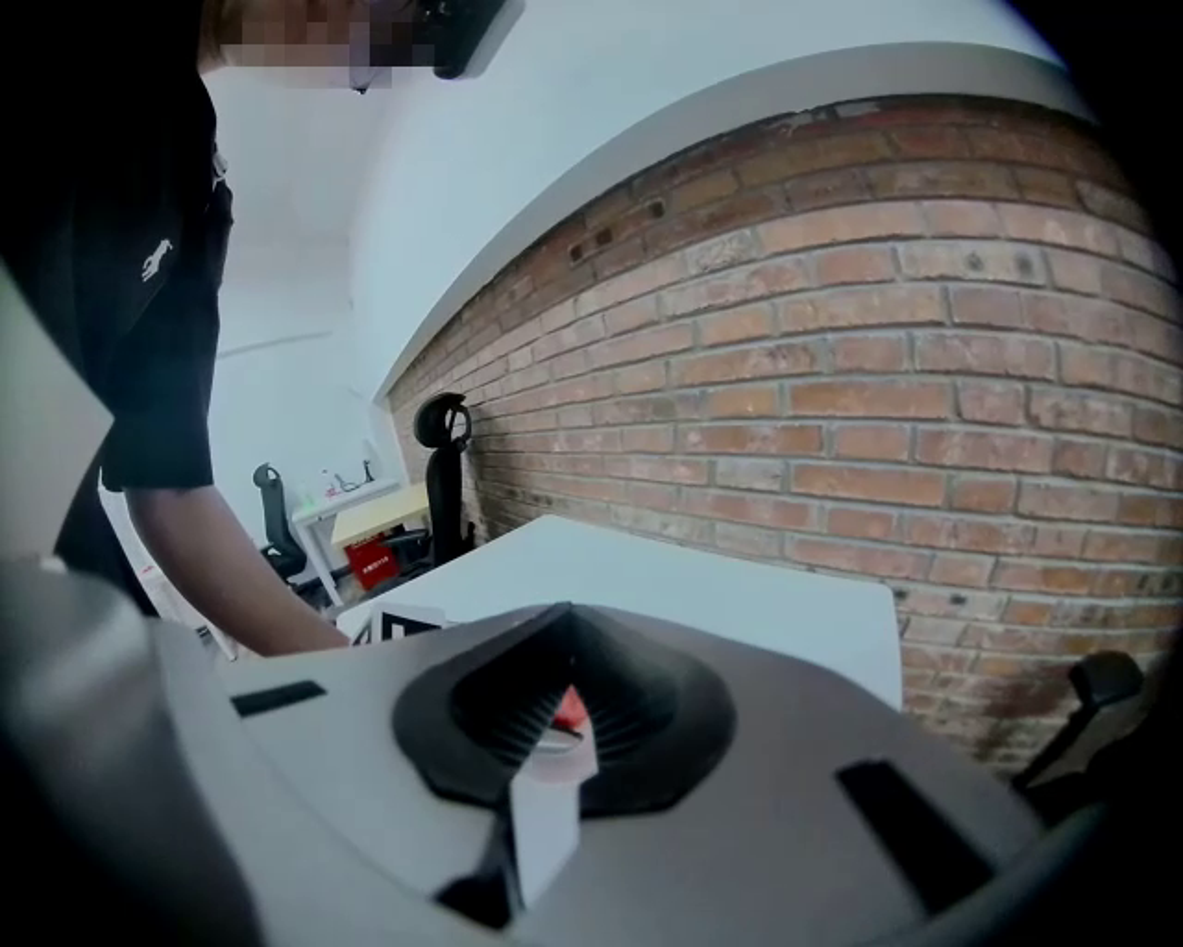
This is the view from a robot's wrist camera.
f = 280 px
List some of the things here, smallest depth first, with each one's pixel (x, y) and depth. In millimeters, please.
white desk: [712, 603]; 369 mm
black office chair: [442, 424]; 787 mm
red box: [372, 565]; 1654 mm

